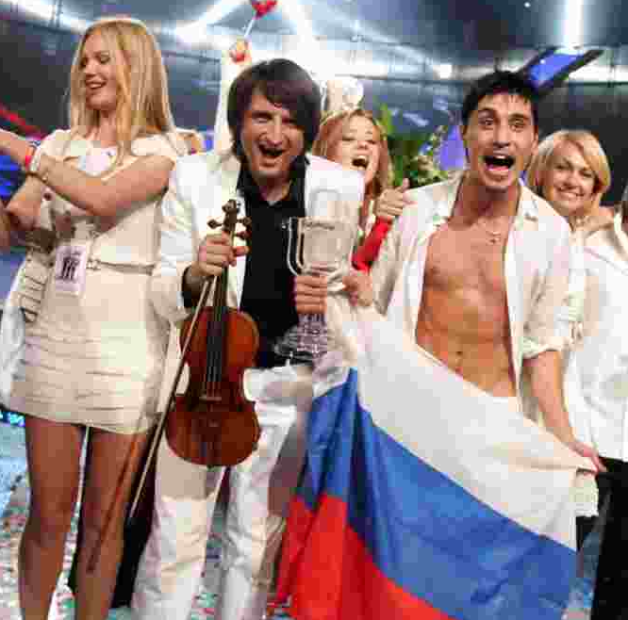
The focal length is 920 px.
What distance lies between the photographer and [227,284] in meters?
2.58

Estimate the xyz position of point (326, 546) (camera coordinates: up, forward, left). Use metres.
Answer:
(-0.66, 2.56, -0.04)

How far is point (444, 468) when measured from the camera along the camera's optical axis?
2.62m

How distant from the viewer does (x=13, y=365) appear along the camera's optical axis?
9.61 feet

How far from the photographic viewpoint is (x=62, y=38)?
10020 millimetres

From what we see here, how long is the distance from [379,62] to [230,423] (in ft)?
27.6

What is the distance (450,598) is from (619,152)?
26.6ft

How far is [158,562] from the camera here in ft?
8.62

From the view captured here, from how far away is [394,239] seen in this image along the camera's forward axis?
2.97 m

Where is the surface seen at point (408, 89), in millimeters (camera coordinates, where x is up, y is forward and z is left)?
(2451, 10293, -1052)

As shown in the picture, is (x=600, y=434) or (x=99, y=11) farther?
(x=99, y=11)

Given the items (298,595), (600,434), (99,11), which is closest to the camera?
(298,595)

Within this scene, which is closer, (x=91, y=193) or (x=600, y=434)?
(x=91, y=193)

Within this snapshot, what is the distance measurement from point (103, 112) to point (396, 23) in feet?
26.3

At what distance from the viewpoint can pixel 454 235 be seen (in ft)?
9.58

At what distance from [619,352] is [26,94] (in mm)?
7810

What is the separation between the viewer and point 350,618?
2.62 m

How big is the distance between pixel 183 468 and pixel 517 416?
3.17 ft

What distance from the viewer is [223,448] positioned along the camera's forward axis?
250cm

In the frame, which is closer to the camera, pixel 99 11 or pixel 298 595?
pixel 298 595

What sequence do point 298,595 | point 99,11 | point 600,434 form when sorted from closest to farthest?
point 298,595
point 600,434
point 99,11

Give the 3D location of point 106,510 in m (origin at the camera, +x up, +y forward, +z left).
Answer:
(-0.62, 2.83, 0.64)

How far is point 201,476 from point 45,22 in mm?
8482
